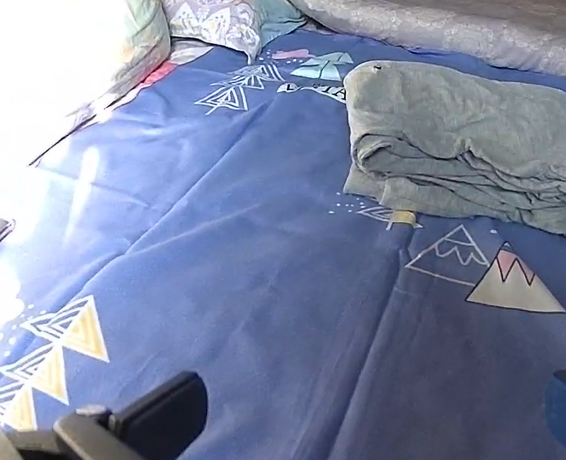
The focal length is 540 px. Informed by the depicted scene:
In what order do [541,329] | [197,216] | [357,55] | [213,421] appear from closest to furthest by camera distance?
1. [213,421]
2. [541,329]
3. [197,216]
4. [357,55]

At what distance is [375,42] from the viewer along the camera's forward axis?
1023 millimetres

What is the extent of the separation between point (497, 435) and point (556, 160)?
0.304 m

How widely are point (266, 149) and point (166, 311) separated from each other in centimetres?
28.6

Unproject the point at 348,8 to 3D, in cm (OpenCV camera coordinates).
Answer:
(12.1, -45.6, 103.0)

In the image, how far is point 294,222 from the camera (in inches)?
20.94

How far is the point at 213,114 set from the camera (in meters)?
0.747

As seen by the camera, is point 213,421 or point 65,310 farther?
point 65,310

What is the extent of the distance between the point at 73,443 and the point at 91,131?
2.291ft

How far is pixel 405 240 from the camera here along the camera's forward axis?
503 mm

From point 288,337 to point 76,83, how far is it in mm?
520

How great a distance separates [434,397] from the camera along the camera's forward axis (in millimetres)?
348

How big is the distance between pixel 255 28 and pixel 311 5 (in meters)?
0.194

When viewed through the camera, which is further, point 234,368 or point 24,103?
point 24,103

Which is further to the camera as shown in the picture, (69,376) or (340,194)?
(340,194)

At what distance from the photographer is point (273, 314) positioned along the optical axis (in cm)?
42.7

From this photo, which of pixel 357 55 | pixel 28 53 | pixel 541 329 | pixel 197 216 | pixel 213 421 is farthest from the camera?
pixel 357 55

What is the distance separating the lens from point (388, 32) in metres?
1.000

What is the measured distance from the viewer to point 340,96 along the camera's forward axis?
0.775m

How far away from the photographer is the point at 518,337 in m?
0.391

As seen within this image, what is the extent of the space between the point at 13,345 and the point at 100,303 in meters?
0.086

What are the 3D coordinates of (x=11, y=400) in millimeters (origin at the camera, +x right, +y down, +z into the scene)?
(-209, 122, 352)

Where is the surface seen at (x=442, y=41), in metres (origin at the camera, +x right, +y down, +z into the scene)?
(0.296, -0.369, 0.958)
